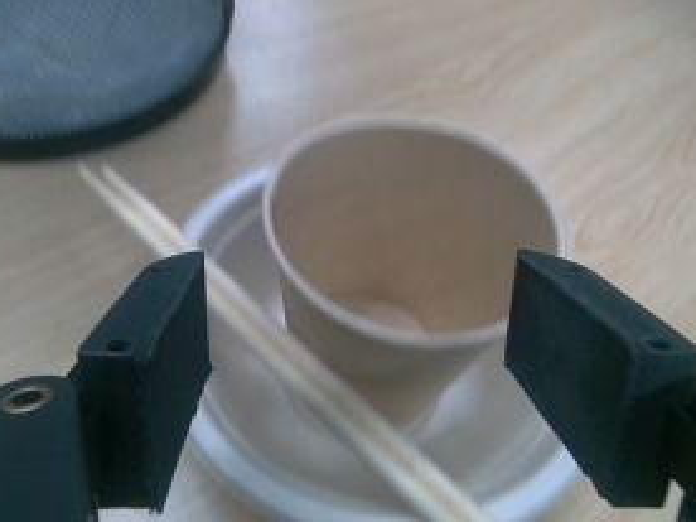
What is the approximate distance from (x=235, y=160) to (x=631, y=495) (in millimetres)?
220

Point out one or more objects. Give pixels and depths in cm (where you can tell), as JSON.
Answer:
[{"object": "black mesh bin", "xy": [21, 59]}, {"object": "white plate", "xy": [273, 475], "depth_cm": 14.6}, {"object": "brown paper cup", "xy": [412, 248]}]

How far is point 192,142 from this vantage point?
0.262 metres

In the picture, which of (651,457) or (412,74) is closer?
(651,457)

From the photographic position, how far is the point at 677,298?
0.244 m

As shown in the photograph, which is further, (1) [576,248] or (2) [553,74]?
(2) [553,74]

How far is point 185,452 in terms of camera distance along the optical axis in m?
0.174

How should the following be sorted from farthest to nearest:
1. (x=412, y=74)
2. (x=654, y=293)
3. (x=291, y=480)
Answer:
(x=412, y=74) > (x=654, y=293) > (x=291, y=480)

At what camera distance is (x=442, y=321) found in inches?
7.99

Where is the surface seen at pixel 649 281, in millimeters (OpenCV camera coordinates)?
(130, 9, 247)

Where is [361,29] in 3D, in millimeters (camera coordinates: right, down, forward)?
(8, -145, 343)

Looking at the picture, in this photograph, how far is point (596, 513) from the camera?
0.184 meters

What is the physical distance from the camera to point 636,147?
0.306 meters

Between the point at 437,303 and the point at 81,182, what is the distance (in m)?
0.164

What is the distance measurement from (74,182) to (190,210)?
5.5 centimetres

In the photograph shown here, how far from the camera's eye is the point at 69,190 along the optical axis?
9.18 inches

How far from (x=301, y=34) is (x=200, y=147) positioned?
11.9 centimetres

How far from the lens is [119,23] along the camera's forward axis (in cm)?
21.7
